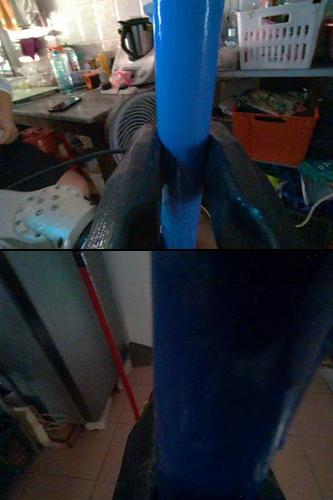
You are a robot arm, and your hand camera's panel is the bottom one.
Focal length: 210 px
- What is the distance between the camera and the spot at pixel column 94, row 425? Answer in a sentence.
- From where the picture was taken, the spot at pixel column 94, row 425 is about 100.5 cm away.
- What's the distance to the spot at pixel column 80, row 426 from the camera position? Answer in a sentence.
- The spot at pixel column 80, row 426 is at a depth of 100.1 cm.
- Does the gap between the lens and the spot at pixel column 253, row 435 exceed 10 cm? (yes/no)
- No
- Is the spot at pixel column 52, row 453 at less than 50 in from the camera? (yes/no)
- Yes
